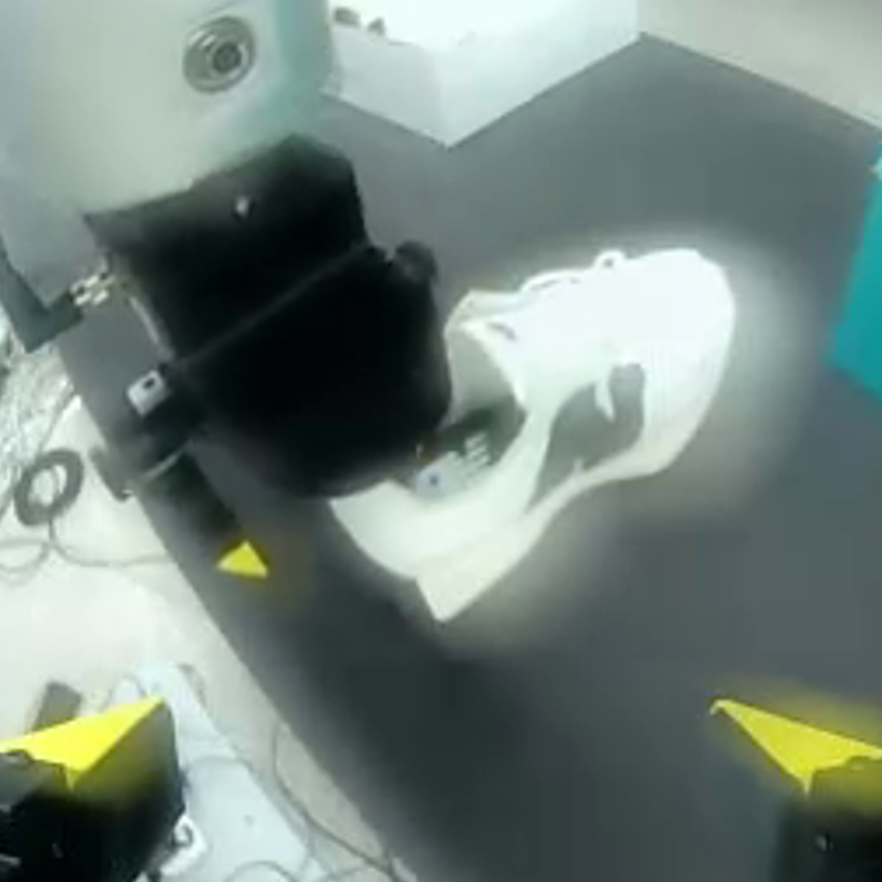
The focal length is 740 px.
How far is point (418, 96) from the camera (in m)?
0.630
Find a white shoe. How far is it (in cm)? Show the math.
Location: (607, 351)
Edges: (465, 303), (596, 489)
Span in the image = sqrt((596 - 465)^2 + (489 - 303)^2) = 228 px
Physical span: about 12.3 cm
Distance = focal length * physical span / span in the image = 740 * 12.3 / 228 = 39.9 cm
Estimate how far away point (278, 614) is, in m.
0.420
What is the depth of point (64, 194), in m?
0.146
